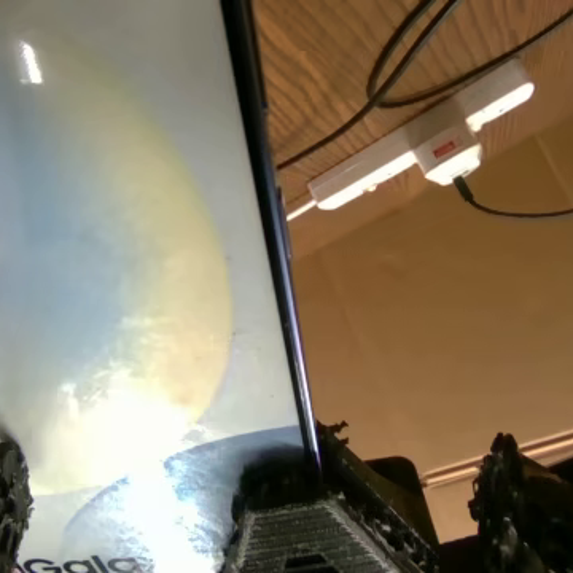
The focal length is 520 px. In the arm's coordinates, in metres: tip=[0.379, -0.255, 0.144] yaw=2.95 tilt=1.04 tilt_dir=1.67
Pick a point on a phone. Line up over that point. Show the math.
Phone: pixel (23, 241)
Where the gripper would land: (256, 470)
Gap right in the image ≈ -0.014 m
Gap up in the image ≈ 0.030 m
Image right, in the arm's axes = (cos(yaw), sin(yaw)) = (cos(2.95), sin(2.95)) = (-0.982, 0.190)
Image up, in the arm's axes = (-sin(yaw), cos(yaw)) = (-0.190, -0.982)
Move = gap right × image right + gap up × image up = -0.014 × (-0.982, 0.190) + 0.030 × (-0.190, -0.982) = (0.008, -0.032) m
New position = tip + move = (0.379, -0.255) + (0.008, -0.032) = (0.387, -0.287) m
Distance to move = √(0.008² + (-0.032)²) = 0.033 m
Lined up already (within 0.02 m)? 0.033 ≥ 0.02, so no
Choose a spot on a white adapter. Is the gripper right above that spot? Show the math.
White adapter: pixel (432, 142)
Where the gripper would land: (256, 470)
Gap right in the image ≈ 0.217 m
Gap up in the image ≈ -0.310 m, ignoring height (the point only appears above the landing spot because of the viewpoint)
Image right, in the arm's axes = (cos(yaw), sin(yaw)) = (cos(2.95), sin(2.95)) = (-0.982, 0.190)
Image up, in the arm's axes = (-sin(yaw), cos(yaw)) = (-0.190, -0.982)
Move = gap right × image right + gap up × image up = 0.217 × (-0.982, 0.190) + (-0.310) × (-0.190, -0.982) = (-0.154, 0.346) m
New position = tip + move = (0.379, -0.255) + (-0.154, 0.346) = (0.225, 0.091) m
Distance to move = √((-0.154)² + 0.346²) = 0.379 m
Lined up (within 0.02 m)? 0.379 ≥ 0.02, so no
